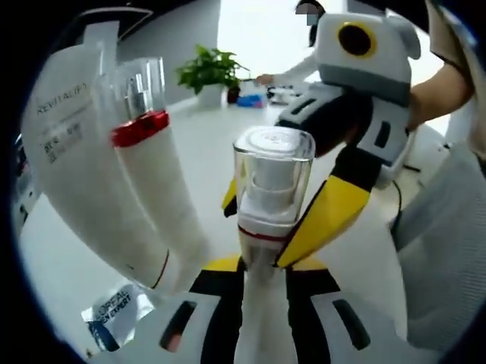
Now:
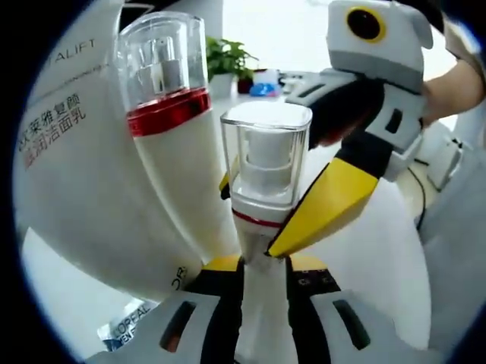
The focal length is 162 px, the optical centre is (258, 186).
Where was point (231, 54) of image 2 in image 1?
[222, 65]
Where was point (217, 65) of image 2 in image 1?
[207, 75]
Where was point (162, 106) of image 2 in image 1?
[134, 126]
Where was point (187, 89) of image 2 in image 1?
[151, 112]
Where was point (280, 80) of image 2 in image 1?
[269, 90]
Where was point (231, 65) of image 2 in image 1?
[221, 75]
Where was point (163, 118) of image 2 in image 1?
[134, 135]
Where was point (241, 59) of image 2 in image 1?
[231, 69]
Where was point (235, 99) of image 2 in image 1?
[225, 109]
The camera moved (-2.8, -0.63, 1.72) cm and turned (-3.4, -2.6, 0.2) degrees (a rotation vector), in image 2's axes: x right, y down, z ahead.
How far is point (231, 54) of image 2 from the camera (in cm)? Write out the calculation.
In image 1: (222, 65)
Lens distortion: too large to triangulate
Depth by eye: about 58.6 cm
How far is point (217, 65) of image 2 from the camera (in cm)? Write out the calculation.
In image 1: (207, 75)
Lens distortion: too large to triangulate
Depth by eye: about 57.3 cm
